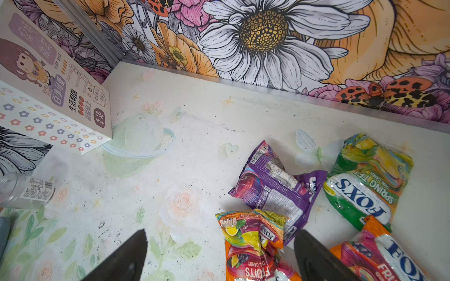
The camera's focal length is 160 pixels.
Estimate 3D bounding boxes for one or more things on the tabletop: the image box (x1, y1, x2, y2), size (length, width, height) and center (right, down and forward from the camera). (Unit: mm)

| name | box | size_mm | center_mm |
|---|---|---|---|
| green candy bag | [323, 133, 414, 232] | [149, 103, 65] | [244, 58, 271] |

